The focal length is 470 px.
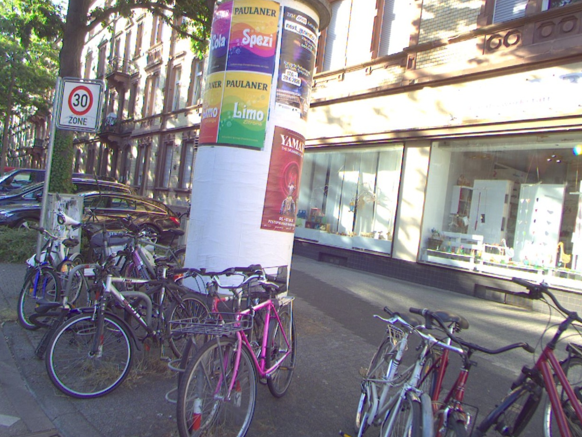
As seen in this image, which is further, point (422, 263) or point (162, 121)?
point (162, 121)

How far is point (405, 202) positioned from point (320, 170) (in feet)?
13.1

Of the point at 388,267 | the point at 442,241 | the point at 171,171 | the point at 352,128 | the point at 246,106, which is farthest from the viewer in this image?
the point at 171,171

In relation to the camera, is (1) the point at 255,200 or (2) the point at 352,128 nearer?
(1) the point at 255,200

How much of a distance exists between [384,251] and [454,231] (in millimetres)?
1753

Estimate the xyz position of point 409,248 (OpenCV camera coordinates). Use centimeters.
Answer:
(276, 67, 1097)

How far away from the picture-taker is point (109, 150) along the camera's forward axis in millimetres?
30838

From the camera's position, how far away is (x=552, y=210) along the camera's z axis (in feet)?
30.8

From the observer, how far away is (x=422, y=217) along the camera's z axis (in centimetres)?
1070

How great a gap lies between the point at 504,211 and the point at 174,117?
55.6 ft

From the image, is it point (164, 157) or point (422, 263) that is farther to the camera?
point (164, 157)

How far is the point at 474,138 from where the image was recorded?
983 centimetres

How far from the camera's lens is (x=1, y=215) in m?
10.9

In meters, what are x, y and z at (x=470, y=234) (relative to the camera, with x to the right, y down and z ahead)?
(4.05, 0.35, 10.66)

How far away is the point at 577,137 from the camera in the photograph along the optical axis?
9.29 meters

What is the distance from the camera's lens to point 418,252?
10.7m

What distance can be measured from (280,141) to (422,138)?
19.7ft

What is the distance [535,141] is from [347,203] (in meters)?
5.02

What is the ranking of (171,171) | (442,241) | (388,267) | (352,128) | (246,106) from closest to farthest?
1. (246,106)
2. (442,241)
3. (388,267)
4. (352,128)
5. (171,171)

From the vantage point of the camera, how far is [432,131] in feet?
34.1

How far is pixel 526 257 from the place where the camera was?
916cm

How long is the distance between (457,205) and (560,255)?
236 cm

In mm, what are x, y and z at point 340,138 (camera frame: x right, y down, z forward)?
(1325, -2082, 12772)
